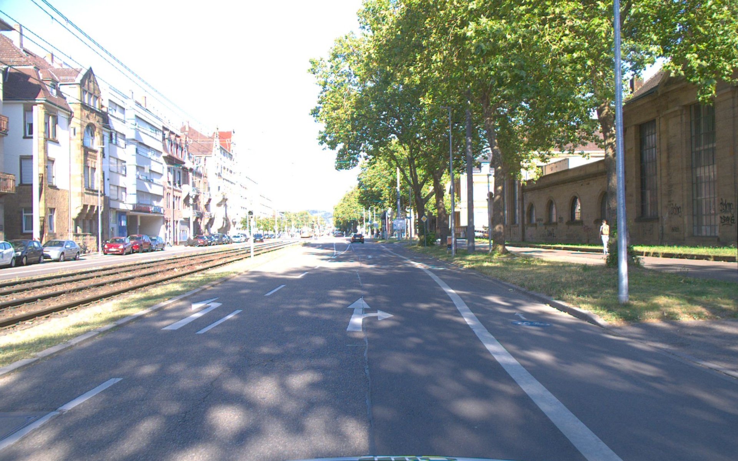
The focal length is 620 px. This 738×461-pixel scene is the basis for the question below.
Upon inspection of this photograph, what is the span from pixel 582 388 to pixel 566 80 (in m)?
10.4

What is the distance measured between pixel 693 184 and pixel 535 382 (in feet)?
92.4

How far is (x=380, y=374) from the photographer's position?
23.3 feet

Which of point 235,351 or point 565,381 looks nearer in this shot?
point 565,381

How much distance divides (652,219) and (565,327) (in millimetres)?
26087

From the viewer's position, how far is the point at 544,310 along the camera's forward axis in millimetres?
13736

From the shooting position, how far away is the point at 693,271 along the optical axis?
2039cm

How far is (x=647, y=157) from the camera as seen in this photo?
117ft

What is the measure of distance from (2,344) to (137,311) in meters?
3.69

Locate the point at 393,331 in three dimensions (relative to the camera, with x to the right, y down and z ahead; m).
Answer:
(0.31, 1.66, 10.33)

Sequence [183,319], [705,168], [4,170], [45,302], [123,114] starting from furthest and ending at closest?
[123,114]
[4,170]
[705,168]
[45,302]
[183,319]

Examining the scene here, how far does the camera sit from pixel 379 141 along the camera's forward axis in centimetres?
4793

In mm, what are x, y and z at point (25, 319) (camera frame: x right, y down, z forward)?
(-7166, 1819, 12741)

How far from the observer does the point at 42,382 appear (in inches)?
259

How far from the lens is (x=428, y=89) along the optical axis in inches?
818

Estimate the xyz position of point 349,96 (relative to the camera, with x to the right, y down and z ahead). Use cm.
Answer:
(-182, -904, 4507)

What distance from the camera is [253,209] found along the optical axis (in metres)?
34.2

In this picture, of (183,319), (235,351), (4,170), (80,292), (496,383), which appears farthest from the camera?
(4,170)

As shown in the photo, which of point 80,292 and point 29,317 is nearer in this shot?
point 29,317

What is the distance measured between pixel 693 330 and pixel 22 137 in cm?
5190

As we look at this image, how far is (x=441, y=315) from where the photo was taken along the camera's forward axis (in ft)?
40.8

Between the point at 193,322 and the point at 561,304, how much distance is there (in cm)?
787

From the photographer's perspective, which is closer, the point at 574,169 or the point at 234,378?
the point at 234,378
